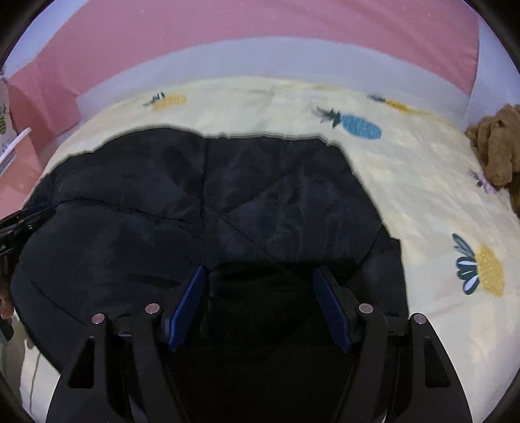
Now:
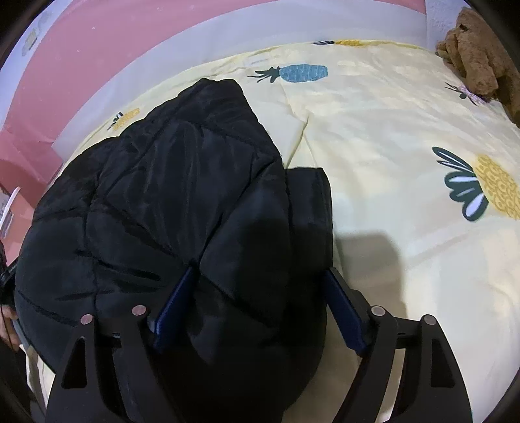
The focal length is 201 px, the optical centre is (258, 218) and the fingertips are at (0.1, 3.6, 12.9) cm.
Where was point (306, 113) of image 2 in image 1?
[367, 175]
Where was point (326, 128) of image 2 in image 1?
[384, 196]
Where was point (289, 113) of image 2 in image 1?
[353, 169]
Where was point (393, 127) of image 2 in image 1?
[429, 210]
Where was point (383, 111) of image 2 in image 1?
[422, 190]
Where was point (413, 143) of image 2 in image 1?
[441, 227]
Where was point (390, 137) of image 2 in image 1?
[426, 218]
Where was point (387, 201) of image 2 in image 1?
[420, 271]
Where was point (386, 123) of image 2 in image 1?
[424, 204]
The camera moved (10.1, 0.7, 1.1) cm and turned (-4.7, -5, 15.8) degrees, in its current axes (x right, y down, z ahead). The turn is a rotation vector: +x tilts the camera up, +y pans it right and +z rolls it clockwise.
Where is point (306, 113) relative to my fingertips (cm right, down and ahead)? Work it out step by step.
Same point in image 1: (367, 175)
Lens distortion: too large to triangulate
Depth ≈ 24.2 cm
Right of the camera ≈ 6.5 cm
Down from the camera ≈ -14.4 cm
From the fingertips = (right, down, depth) - fingertips = (6.5, -14.4, 24.2) - (0.1, 3.6, 12.9) = (6.4, -18.0, 11.3) cm
Is that point where the fingertips would close? no
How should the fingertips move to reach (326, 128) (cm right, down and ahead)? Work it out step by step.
Same point in image 1: (384, 196)
Lens distortion: too large to triangulate
Depth ≈ 21.3 cm
Right of the camera ≈ 8.1 cm
Down from the camera ≈ -10.8 cm
From the fingertips = (right, down, depth) - fingertips = (8.1, -10.8, 21.3) - (0.1, 3.6, 12.9) = (8.0, -14.4, 8.4) cm
Is that point where the fingertips would close? no
